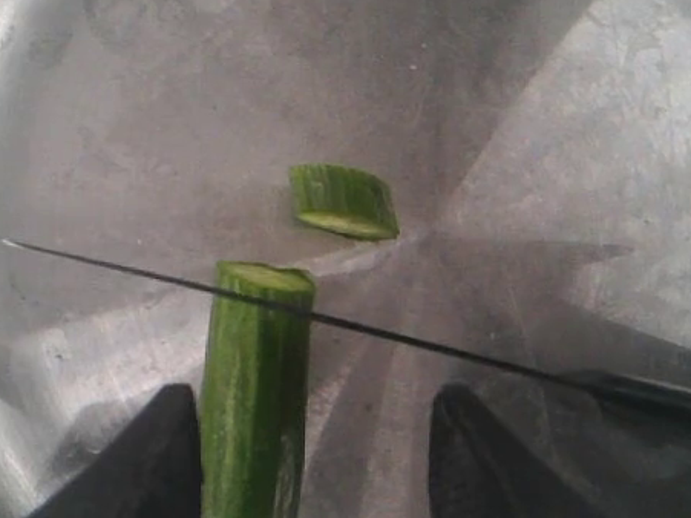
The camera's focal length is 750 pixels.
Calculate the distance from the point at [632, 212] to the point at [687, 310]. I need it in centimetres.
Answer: 3
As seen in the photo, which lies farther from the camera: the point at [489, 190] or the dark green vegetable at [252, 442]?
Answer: point at [489, 190]
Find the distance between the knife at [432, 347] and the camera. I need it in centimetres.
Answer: 20
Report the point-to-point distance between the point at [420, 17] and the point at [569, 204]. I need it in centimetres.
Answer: 7
